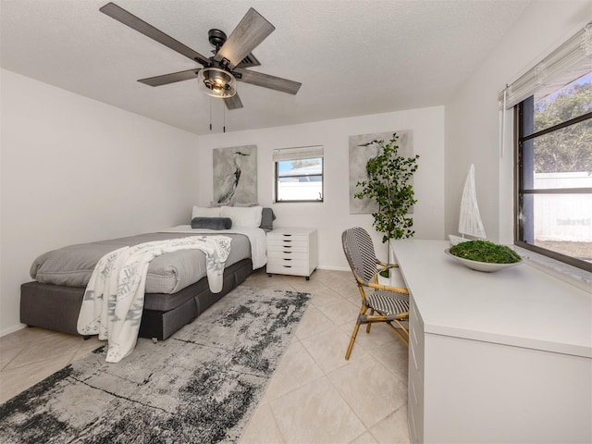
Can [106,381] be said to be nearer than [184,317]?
Yes

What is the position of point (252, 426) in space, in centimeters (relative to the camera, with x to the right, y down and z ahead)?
(-23, 108, 115)

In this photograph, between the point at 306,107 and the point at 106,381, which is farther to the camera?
the point at 306,107

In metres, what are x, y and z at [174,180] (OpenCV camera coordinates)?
(-2.18, -0.74, 3.91)

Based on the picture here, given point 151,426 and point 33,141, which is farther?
point 33,141

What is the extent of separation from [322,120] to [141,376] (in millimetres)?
3769

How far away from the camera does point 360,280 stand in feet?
4.99

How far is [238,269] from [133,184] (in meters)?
2.05

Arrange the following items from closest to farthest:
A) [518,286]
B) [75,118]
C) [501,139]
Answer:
[518,286], [501,139], [75,118]

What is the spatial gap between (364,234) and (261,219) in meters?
2.14

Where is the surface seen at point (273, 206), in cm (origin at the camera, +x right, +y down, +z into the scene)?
(-42, -28, 402)

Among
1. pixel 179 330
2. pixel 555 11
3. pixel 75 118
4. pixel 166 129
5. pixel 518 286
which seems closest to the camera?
pixel 518 286

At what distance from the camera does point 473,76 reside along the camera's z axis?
2232 mm

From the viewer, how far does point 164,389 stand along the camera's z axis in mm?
1380

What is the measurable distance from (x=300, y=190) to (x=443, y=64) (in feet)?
8.04

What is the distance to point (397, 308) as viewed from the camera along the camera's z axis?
5.01ft

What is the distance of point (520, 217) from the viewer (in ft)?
5.50

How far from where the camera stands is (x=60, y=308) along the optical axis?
6.25 ft

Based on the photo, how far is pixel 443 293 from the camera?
969mm

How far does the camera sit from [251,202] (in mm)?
4086

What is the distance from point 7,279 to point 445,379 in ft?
11.6

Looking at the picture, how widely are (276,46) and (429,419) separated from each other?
2.50 metres

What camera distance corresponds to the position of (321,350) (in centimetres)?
174
